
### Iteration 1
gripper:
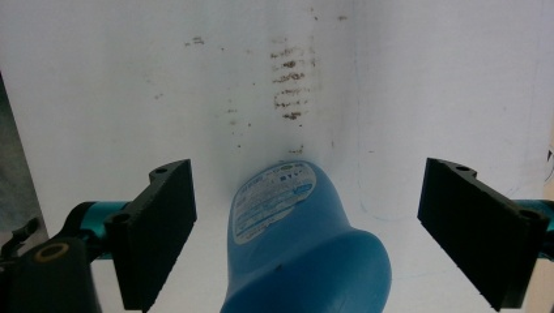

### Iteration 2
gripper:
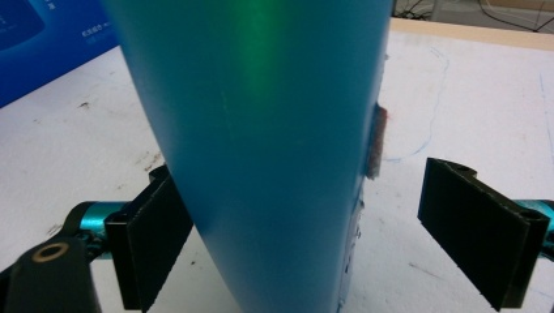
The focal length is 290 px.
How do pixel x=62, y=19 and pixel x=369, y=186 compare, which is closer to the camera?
Pixel x=369, y=186.
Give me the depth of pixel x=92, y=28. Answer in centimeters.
33.4cm.
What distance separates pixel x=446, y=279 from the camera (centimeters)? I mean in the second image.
13.7cm.
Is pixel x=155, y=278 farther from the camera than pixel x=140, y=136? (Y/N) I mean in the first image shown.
N.
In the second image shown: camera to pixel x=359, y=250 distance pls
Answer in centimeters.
15.1cm.
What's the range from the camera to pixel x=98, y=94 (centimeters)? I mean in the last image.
28.7cm.
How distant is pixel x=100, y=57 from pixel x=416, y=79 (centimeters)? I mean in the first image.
28.2cm.
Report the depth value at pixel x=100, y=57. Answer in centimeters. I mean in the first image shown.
23.9cm.
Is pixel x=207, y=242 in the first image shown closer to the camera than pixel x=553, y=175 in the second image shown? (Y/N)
N.
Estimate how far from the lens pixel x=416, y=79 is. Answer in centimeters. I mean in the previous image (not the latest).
26.6cm.
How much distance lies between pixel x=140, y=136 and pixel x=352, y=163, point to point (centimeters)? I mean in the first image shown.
20.0cm.
